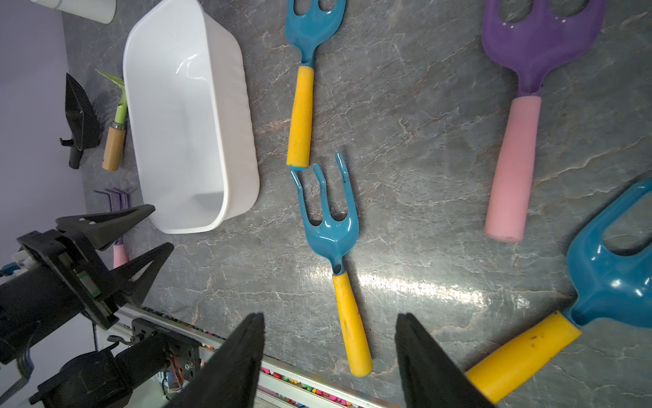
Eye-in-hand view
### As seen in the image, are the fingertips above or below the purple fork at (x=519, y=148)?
The fingertips appear below the purple fork at (x=519, y=148) in the image.

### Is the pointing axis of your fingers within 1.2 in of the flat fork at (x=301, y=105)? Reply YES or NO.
NO.

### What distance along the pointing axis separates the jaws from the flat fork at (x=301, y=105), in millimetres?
About 196 mm along the axis.

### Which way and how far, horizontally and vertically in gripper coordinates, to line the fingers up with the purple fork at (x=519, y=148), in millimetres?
The gripper should go 141 mm to the right and 43 mm up.

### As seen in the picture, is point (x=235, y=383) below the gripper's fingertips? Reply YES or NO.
YES.

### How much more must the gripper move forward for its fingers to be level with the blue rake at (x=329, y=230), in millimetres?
148 mm ahead.

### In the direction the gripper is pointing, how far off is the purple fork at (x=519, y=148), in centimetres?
Approximately 10.6 cm.

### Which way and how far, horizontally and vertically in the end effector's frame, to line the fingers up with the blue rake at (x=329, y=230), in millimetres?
In the gripper's frame, pointing the fingers straight at the blue rake at (x=329, y=230) calls for a shift of 1 mm to the right and 52 mm down.

